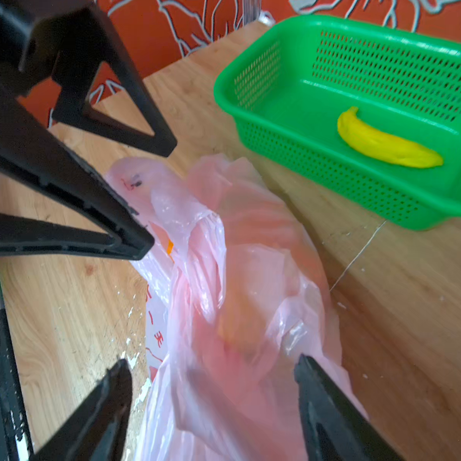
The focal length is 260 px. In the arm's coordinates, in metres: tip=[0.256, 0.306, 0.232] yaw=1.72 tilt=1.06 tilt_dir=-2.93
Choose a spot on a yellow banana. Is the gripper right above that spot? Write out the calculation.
Yellow banana: at (370, 141)
Where the gripper would land: (238, 394)
Offset right in the image ≈ 0.213 m
Offset up in the image ≈ 0.287 m
Image right, in the arm's axes = (cos(yaw), sin(yaw)) = (cos(1.72), sin(1.72)) = (-0.149, 0.989)
Image up, in the arm's axes = (-sin(yaw), cos(yaw)) = (-0.989, -0.149)
Move = offset right × image right + offset up × image up = 0.213 × (-0.149, 0.989) + 0.287 × (-0.989, -0.149) = (-0.316, 0.168) m
New position = tip + move = (0.256, 0.306) + (-0.316, 0.168) = (-0.060, 0.474) m
Distance to move = √((-0.316)² + 0.168²) = 0.358 m
Lined up (within 0.02 m)? 0.358 ≥ 0.02, so no
